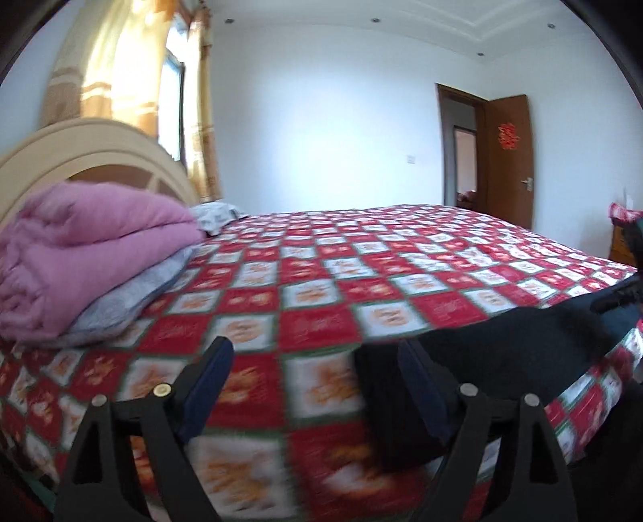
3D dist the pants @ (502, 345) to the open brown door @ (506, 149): 3.2 metres
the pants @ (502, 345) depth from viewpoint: 0.2 metres
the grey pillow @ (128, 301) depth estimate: 0.3 metres
